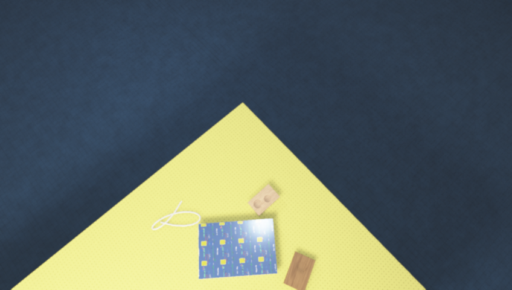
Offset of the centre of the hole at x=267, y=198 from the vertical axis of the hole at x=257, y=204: 3.8 centimeters
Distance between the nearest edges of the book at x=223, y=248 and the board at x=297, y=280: 3.0 centimeters
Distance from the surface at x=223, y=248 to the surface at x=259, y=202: 19.0 centimeters
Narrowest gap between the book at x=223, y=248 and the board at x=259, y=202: 1.3 centimeters
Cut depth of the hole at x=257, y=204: 0.7 centimeters
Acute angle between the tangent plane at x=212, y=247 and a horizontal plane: 0°
